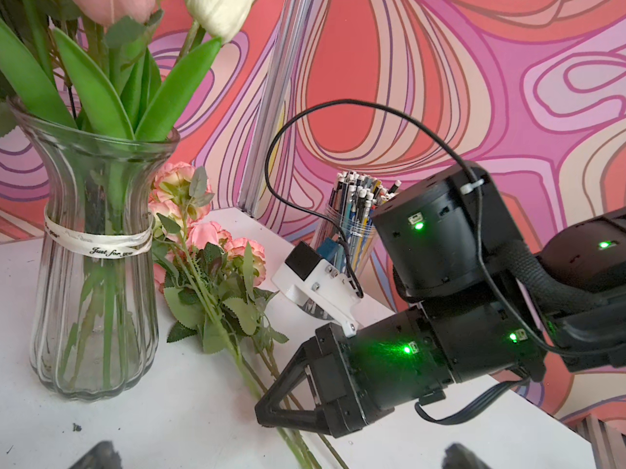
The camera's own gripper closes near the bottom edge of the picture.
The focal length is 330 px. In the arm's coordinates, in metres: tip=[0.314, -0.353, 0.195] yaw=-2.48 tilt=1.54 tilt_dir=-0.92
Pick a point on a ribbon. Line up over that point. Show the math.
Ribbon: pixel (96, 242)
Where the gripper would land: below the picture
Error right in the picture: about -0.117 m
Error up in the picture: about 0.146 m
Picture right, in the arm's axes = (cos(yaw), sin(yaw)) = (cos(-2.48), sin(-2.48)) = (-0.789, -0.614)
Picture up, in the arm's axes = (-sin(yaw), cos(yaw)) = (0.614, -0.789)
Move = error right * picture right + error up * picture up = -0.117 * (-0.789, -0.614) + 0.146 * (0.614, -0.789) = (0.182, -0.043) m
New position = tip + move = (0.314, -0.353) + (0.182, -0.043) = (0.496, -0.396) m
Distance to move = sqrt(0.182^2 + (-0.043)^2) = 0.187 m
Already lined up (within 0.02 m)? 0.187 >= 0.02, so no
